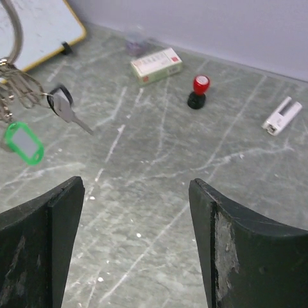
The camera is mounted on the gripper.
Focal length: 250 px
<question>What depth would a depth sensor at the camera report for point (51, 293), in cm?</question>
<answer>9.8 centimetres</answer>
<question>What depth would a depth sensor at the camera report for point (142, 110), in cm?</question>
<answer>57.8 centimetres</answer>
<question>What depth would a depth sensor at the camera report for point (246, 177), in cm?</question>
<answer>51.2 centimetres</answer>
